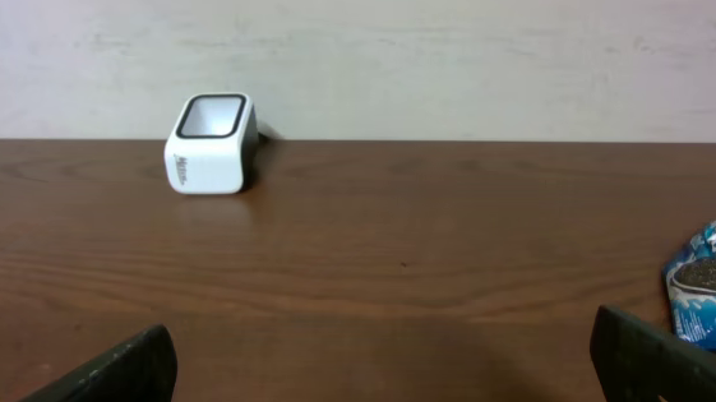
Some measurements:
Question: In terms of distance from the camera, does the spot at pixel (656, 397) exceed the spot at pixel (615, 194)? Reply YES or NO.
Answer: NO.

Question: Give me the depth of the spot at pixel (400, 13). In cm, please.
Answer: 53.0

Question: Which is nearer to the camera, would you say: the spot at pixel (642, 291) or the spot at pixel (384, 91)?
Answer: spot at pixel (642, 291)

Question: What's the distance to the spot at pixel (548, 393) from the camera position in cm?
Answer: 26.2

Question: For the log: distance between the spot at pixel (384, 91) and the spot at pixel (548, 393) in cm?
Answer: 43.4

Question: Report the depth value at the spot at pixel (106, 51). In cm, please.
Answer: 59.3

